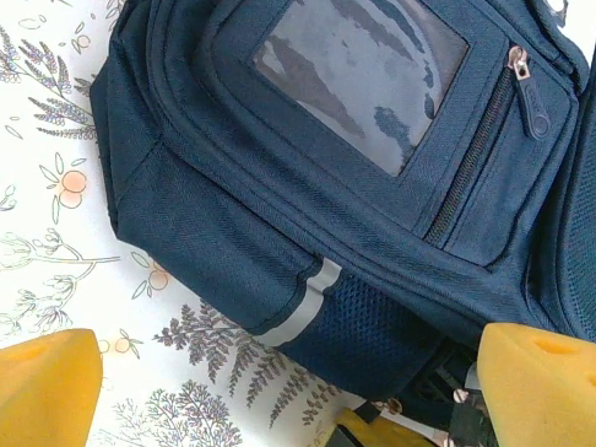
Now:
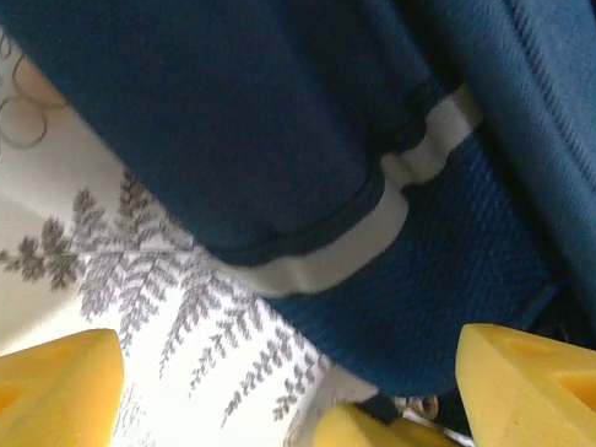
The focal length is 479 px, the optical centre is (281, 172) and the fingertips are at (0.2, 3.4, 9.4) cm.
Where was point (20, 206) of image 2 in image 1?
[160, 315]
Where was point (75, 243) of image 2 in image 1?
[184, 328]
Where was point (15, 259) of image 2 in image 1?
[161, 337]
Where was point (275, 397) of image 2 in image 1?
[302, 410]
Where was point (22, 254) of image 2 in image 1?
[163, 335]
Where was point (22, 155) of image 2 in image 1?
[159, 293]
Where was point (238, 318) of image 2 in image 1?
[270, 362]
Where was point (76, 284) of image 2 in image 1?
[186, 346]
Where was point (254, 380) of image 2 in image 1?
[286, 398]
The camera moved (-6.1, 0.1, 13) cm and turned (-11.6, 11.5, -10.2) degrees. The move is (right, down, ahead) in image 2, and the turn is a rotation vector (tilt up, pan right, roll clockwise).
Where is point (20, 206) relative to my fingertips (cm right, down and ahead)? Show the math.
Same point in image 1: (160, 315)
Lens distortion: small
Corrected for the turn = (160, 315) rotated by (11.6, -11.5, 10.2) degrees = (41, 188)
Parallax in x = 41 − 20 = 21 px
Pixels from centre = 41 − 281 = -240 px
Depth = (focal length × move right − pixels from centre × move ahead) / parallax = (479 × (-6.1) − (-240) × 13) / 21 = (-2921.9 − (-3120)) / 21 = 198.1 / 21 = 9.4 cm
Right of the camera = (x − centre x) × depth / focal length = (20 − 281) × 9.4 / 479 = -5.1 cm
Down from the camera = (y − centre y) × depth / focal length = (206 − 172) × 9.4 / 479 = 0.7 cm
From the fingertips = (right, down, depth) − fingertips = (-5.1, 0.7, 9.4) − (0.2, 3.4, 9.4) = (-5.3, -2.7, 0.0) cm
Between the fingers? no
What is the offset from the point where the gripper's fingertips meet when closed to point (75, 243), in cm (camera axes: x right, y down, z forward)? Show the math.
Same point in image 1: (184, 328)
Lens distortion: small
Corrected for the turn = (184, 328) rotated by (11.6, -11.5, 10.2) degrees = (66, 205)
Parallax in y = 205 − 243 = -38 px
Pixels from centre = 205 − 172 = 33 px
Depth = (focal length × move down − pixels from centre × move ahead) / parallax = (479 × 0.1 − 33 × 13) / (-38) = (47.9 − 429) / (-38) = -381.1 / (-38) = 10.0 cm
Right of the camera = (x − centre x) × depth / focal length = (75 − 281) × 10.0 / 479 = -4.3 cm
Down from the camera = (y − centre y) × depth / focal length = (243 − 172) × 10.0 / 479 = 1.5 cm
From the fingertips = (right, down, depth) − fingertips = (-4.3, 1.5, 10.0) − (0.2, 3.4, 9.4) = (-4.5, -1.9, 0.6) cm
Between the fingers? maybe
